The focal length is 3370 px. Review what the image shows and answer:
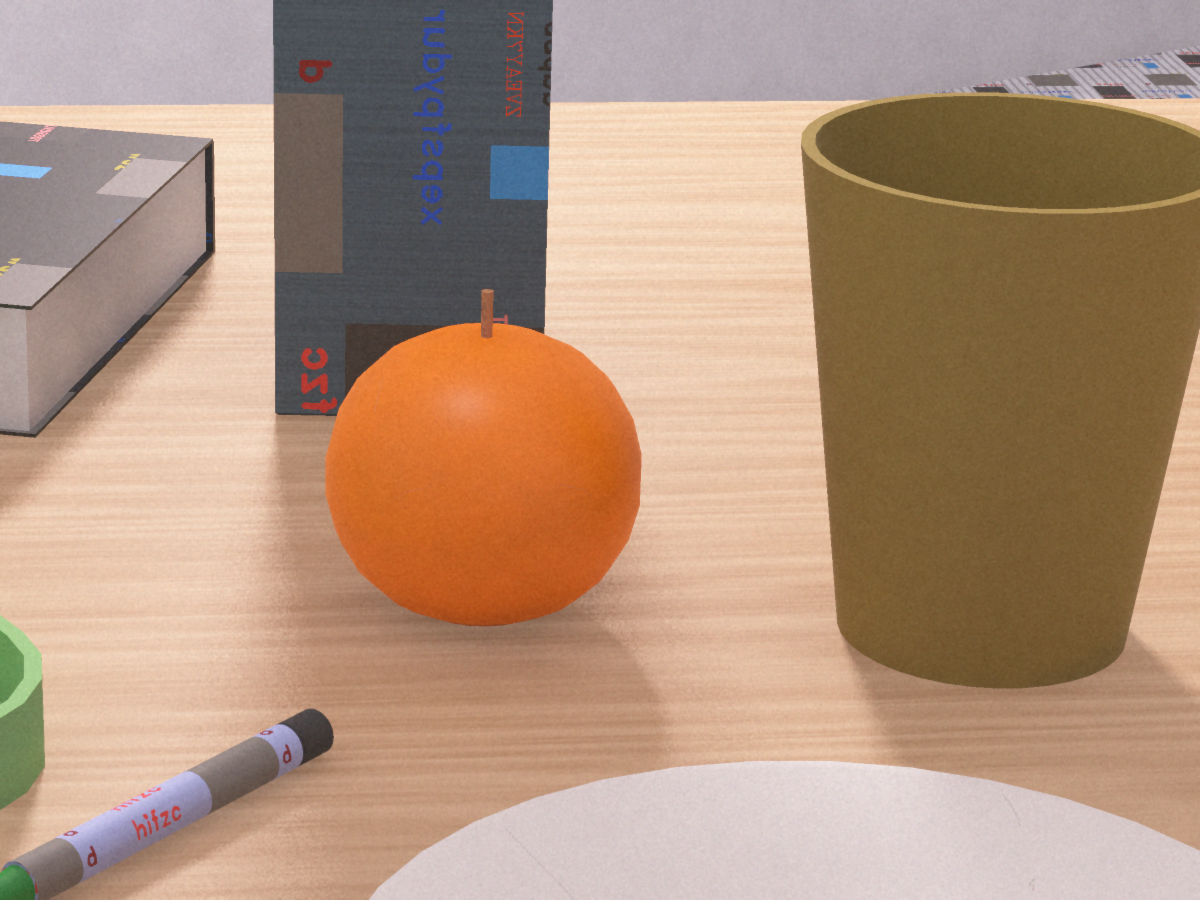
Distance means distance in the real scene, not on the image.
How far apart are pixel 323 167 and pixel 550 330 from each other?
0.112 metres

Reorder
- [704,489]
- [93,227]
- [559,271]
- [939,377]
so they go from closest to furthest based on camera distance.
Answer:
[939,377], [704,489], [93,227], [559,271]

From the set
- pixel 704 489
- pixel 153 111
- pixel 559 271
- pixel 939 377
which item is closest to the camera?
pixel 939 377

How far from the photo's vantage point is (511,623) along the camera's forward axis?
28.45 inches

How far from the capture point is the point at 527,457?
2.279ft

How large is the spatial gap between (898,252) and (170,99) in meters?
3.124

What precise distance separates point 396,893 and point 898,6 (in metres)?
3.837

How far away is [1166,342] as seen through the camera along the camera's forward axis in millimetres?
682

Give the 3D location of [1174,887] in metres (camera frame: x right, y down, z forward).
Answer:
(0.101, 0.077, 0.593)

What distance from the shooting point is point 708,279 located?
3.142 ft

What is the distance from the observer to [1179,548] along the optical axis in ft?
2.565

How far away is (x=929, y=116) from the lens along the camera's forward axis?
735 mm

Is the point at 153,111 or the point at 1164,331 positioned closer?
the point at 1164,331

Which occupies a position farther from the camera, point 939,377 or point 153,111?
point 153,111

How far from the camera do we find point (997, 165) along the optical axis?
2.428ft

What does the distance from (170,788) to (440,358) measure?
121mm

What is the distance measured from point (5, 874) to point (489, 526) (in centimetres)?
13.8

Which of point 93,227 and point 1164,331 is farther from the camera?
point 93,227

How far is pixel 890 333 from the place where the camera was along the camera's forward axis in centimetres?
67.9

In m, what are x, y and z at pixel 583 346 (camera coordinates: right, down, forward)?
(-0.004, -0.028, 0.901)

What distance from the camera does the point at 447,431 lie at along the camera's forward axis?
695 millimetres

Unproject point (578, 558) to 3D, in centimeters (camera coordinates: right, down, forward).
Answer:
(-0.5, 2.3, 70.6)

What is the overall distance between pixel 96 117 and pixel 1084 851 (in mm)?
580
